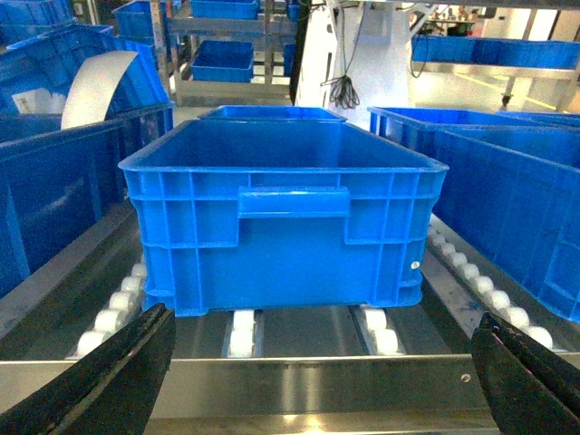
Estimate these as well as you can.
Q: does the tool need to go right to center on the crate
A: no
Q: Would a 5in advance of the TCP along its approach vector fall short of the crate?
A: yes
